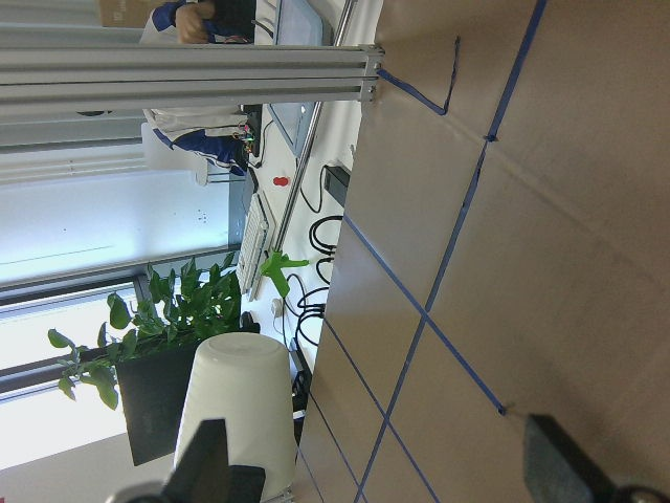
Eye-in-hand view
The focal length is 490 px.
[request] How far from the camera would you say pixel (515, 268) is?
(a) 19.3 inches
(b) 35.1 inches
[reply] a
[request] From where the camera sits, does pixel (4, 65) lie nearer than pixel (429, 239)?
(a) No
(b) Yes
[reply] b
[request] In this picture, how far from the camera is pixel (458, 23)?
(a) 19.7 inches
(b) 33.1 inches
[reply] a
[request] For pixel (473, 394) and pixel (560, 237), how much farther from the camera is the first?
(a) 5.8 inches
(b) 8.8 inches
[reply] a
[request] What's the distance to pixel (455, 40) from the camera position?
(a) 9.5 inches
(b) 20.0 inches
[reply] b
